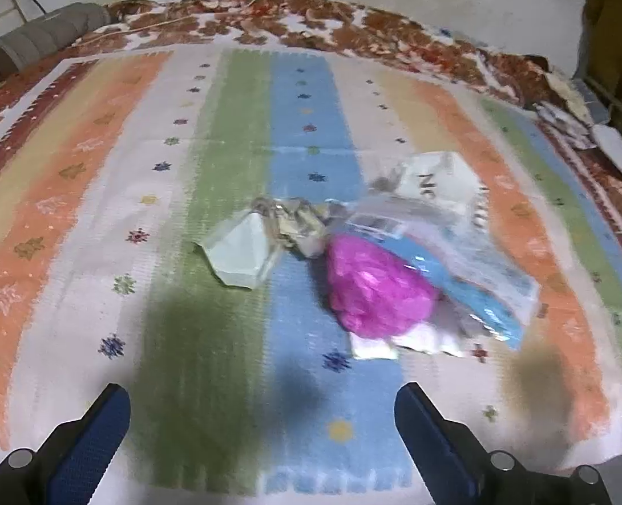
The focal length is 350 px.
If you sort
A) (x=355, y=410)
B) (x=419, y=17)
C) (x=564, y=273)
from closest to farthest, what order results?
(x=355, y=410), (x=564, y=273), (x=419, y=17)

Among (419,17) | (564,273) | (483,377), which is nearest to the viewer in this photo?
(483,377)

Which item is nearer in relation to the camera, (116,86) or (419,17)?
(116,86)

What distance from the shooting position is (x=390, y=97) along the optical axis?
0.646 m

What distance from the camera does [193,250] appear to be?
32.7 cm

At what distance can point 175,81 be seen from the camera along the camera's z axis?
0.568 metres

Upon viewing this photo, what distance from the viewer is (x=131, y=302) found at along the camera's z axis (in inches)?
10.96

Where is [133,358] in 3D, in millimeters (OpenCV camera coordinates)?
(-143, 85, 248)

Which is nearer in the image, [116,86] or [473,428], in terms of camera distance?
[473,428]

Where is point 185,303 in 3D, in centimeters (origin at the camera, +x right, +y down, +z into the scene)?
(-10.9, 4.4, 28.9)

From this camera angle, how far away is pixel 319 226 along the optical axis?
13.02 inches

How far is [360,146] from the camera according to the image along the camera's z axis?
19.55 inches

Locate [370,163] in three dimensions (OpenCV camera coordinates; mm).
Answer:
(84, -123, 471)

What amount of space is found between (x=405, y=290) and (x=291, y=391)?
117mm

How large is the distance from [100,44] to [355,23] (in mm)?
726

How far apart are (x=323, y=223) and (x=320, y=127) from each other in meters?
0.243

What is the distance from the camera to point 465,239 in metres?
0.281

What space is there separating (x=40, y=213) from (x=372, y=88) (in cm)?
63.0

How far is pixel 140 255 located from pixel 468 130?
0.644 m

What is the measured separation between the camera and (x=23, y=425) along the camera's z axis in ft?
0.610

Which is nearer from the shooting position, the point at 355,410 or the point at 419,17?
the point at 355,410

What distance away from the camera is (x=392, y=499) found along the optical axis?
0.741 ft

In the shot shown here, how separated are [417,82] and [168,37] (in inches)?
24.82
